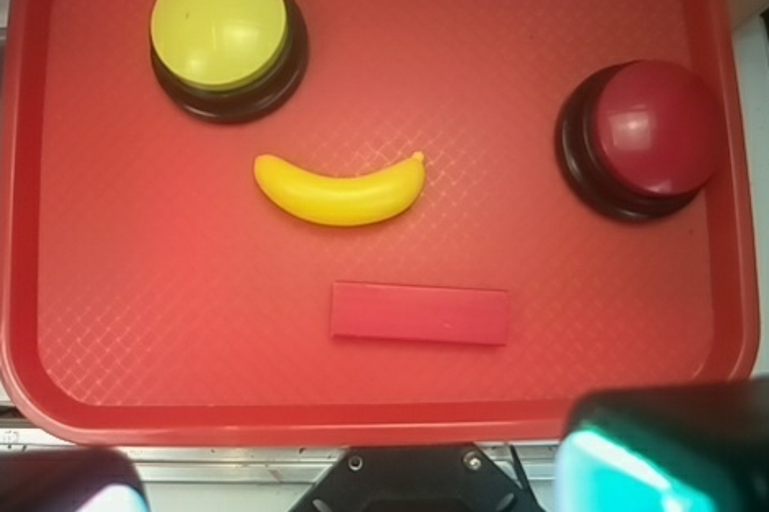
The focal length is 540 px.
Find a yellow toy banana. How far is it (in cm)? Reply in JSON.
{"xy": [342, 190], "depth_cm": 28.1}
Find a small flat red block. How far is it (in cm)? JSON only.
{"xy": [419, 316], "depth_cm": 28.4}
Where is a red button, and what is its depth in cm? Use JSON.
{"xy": [642, 138], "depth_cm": 27.3}
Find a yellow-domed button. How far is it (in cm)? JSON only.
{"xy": [223, 33], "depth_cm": 27.4}
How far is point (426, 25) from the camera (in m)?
0.309
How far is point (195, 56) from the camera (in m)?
0.273
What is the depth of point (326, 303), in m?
0.294
